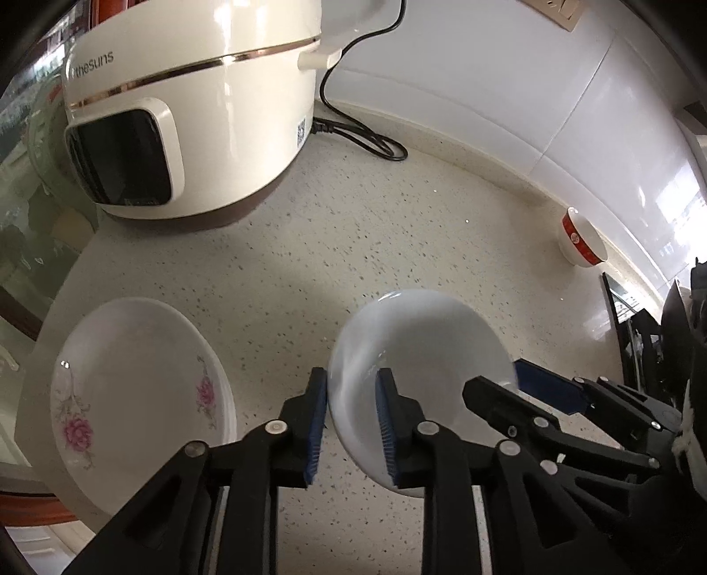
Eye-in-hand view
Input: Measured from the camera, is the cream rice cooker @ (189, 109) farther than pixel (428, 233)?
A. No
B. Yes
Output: A
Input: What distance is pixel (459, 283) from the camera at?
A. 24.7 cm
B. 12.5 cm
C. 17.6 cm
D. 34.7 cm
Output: A
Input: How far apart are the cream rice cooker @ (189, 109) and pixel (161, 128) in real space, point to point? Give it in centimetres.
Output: 2.0 cm
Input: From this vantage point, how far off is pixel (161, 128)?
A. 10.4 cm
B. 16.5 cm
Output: A
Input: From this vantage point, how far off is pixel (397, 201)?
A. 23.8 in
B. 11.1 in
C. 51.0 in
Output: B
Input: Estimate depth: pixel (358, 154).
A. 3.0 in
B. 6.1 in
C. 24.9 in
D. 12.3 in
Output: D
